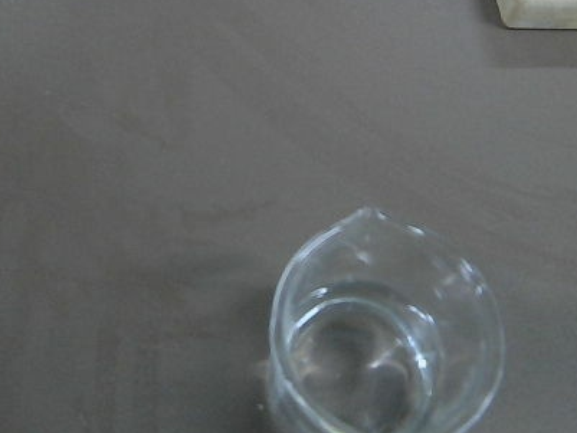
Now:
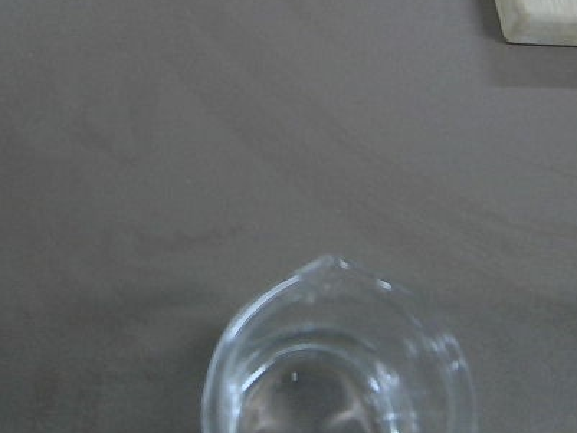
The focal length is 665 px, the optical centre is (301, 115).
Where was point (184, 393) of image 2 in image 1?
[234, 347]
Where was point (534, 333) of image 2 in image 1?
[544, 285]
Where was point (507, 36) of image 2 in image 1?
[506, 22]
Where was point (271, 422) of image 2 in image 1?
[316, 368]
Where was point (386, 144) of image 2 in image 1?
[401, 123]
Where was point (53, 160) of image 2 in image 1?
[99, 146]
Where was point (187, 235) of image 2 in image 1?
[226, 209]
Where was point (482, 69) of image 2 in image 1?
[485, 53]
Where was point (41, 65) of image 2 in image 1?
[80, 61]
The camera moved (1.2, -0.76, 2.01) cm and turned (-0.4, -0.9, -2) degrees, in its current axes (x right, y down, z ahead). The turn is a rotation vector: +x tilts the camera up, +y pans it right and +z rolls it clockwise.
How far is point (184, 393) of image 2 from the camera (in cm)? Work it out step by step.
Same point in image 1: (234, 347)
Lens distortion: small
Without the rotation = (234, 347) rotated by (0.4, 0.9, 2) degrees = (237, 339)
Shift in y = 339 − 393 = -54 px
Pixels from centre = 339 − 115 = 224 px
Depth = (focal length × move down − pixels from centre × move ahead) ÷ shift = (665 × (-0.76) − 224 × 2.01) ÷ (-54) = (-505.4 − 450.24) ÷ (-54) = -955.64 ÷ (-54) = 17.7 cm
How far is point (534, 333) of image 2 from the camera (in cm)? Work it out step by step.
Same point in image 1: (544, 285)
Lens distortion: small
Without the rotation = (544, 285) rotated by (0.4, 0.9, 2) degrees = (549, 290)
Shift in y = 290 − 333 = -43 px
Pixels from centre = 290 − 115 = 175 px
Depth = (focal length × move down − pixels from centre × move ahead) ÷ shift = (665 × (-0.76) − 175 × 2.01) ÷ (-43) = (-505.4 − 351.75) ÷ (-43) = -857.15 ÷ (-43) = 19.9 cm
